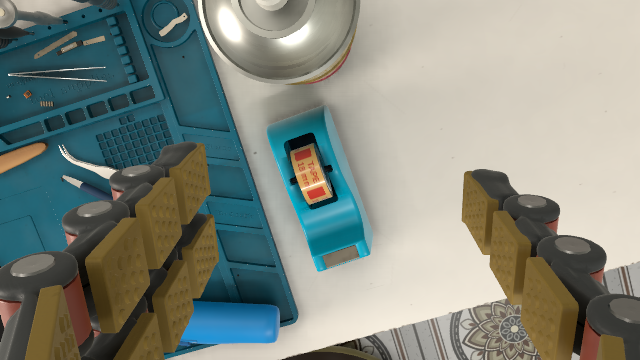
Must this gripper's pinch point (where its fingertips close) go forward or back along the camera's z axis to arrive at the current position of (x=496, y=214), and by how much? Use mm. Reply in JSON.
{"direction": "back", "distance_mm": 22}

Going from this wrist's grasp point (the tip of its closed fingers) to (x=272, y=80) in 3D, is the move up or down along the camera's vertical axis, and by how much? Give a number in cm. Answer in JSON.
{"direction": "up", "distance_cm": 5.4}

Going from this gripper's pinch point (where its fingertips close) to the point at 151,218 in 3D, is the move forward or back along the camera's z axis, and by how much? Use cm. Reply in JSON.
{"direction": "back", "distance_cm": 3.7}

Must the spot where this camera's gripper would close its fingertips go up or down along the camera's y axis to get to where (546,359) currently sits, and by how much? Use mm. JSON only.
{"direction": "down", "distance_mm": 25}

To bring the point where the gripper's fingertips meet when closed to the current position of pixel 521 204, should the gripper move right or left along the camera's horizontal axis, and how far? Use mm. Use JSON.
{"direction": "right", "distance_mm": 51}

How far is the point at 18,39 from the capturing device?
0.42 m

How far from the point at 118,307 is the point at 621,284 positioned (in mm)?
1345

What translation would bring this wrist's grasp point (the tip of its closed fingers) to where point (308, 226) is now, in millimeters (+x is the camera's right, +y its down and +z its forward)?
(-14, 24, 246)

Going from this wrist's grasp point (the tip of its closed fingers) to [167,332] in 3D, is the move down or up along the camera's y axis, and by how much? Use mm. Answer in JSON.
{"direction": "down", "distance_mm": 28}

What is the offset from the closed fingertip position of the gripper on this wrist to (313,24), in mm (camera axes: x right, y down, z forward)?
(-8, -72, 37)

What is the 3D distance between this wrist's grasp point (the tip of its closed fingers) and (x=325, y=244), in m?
0.24

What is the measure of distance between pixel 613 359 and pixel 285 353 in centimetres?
40.7

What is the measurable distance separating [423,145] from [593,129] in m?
0.14

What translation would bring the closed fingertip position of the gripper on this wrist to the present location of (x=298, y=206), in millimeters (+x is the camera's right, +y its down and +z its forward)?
(-21, 8, 236)

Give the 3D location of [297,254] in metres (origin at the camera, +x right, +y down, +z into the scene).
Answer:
(-0.019, 0.063, 0.454)

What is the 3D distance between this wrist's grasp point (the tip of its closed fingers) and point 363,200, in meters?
0.28

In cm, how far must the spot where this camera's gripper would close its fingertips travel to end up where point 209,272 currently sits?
4.7

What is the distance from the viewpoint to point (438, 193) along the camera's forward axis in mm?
440

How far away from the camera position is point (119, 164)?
44.5 cm

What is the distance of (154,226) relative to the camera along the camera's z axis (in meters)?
0.13
